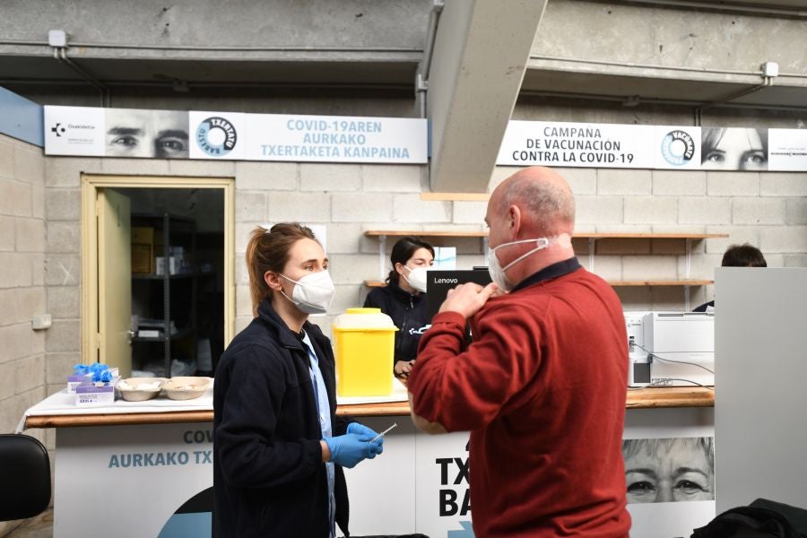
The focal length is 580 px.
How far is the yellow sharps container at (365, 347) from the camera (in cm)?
215.0
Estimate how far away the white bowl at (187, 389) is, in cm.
216.4
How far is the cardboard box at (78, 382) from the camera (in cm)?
210.9
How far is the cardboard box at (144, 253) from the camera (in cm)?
434.4
